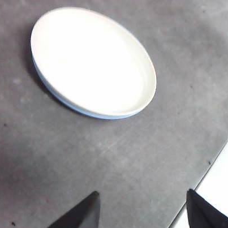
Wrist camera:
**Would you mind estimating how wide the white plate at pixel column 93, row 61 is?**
Approx. 205 millimetres

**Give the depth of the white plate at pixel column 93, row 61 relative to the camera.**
Approx. 431 millimetres

